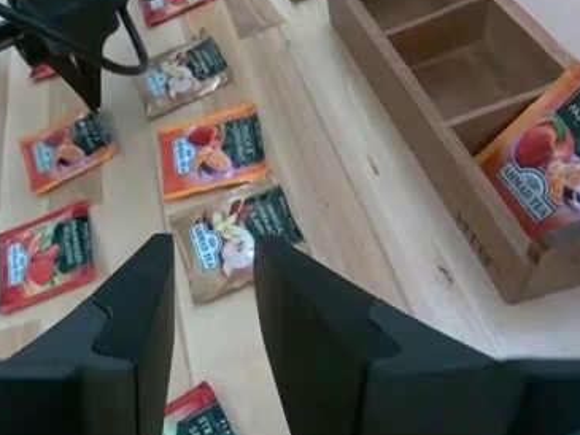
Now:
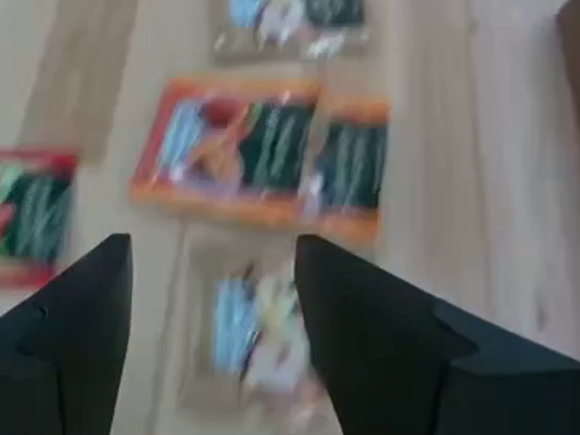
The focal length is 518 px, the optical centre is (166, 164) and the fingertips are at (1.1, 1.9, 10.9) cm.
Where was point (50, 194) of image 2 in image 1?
[77, 229]
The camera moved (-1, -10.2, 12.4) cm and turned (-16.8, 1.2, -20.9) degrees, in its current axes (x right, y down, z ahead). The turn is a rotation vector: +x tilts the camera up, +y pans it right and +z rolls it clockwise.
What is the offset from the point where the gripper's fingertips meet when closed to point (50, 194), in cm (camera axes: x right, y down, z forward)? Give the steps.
In image 1: (77, 229)
Lens distortion: small
Without the rotation = (77, 229) rotated by (16.8, -1.2, 20.9) degrees = (75, 40)
Disparity in y = 40 - 194 = -154 px
Pixels from centre = 40 - 164 = -124 px
Depth = (focal length × move down - pixels from centre × move ahead) / disparity = (518 × (-10.2) - (-124) × 12.4) / (-154) = (-5283.6 - (-1537.6)) / (-154) = -3746 / (-154) = 24.3 cm
Right of the camera = (x - centre x) × depth / focal length = (50 - 166) × 24.3 / 518 = -5.4 cm
Down from the camera = (y - centre y) × depth / focal length = (194 - 164) × 24.3 / 518 = 1.4 cm
Offset = (right, down, depth) - fingertips = (-5.4, 1.4, 24.3) - (1.1, 1.9, 10.9) = (-6.5, -0.5, 13.4) cm
Between the fingers? no
